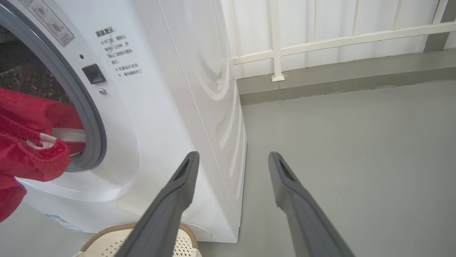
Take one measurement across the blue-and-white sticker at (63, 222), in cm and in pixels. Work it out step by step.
Actual span: about 10.5 cm
Opposite edges: (50, 214), (78, 231)
Apparent span = sqrt((78 - 50)^2 + (231 - 214)^2) = 33 px
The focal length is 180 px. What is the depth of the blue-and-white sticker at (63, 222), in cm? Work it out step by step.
Distance = focal length * actual span / apparent span = 180 * 10.5 / 33 = 57.3 cm
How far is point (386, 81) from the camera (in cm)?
88.4
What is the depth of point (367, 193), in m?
0.48
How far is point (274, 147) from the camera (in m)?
0.73
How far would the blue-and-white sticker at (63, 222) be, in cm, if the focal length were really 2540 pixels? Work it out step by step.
Distance = focal length * actual span / apparent span = 2540 * 10.5 / 33 = 808.2 cm
